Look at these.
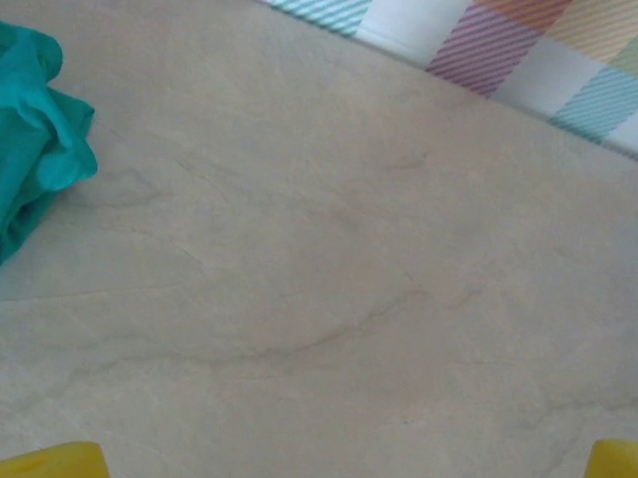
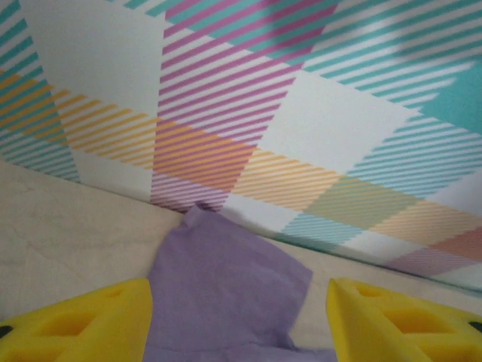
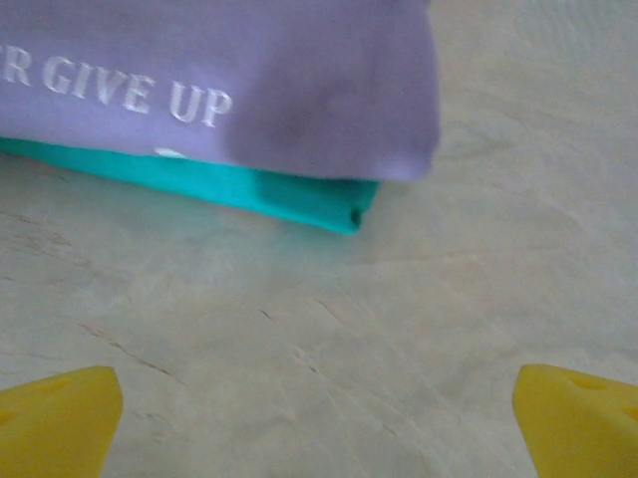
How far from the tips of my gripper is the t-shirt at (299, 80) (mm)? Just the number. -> 100
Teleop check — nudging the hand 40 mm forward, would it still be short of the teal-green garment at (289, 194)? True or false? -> true
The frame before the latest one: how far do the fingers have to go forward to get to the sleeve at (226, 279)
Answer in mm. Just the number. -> 205
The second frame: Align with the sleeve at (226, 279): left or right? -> left
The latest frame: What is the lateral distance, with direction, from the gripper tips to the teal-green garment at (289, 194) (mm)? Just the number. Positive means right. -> -10
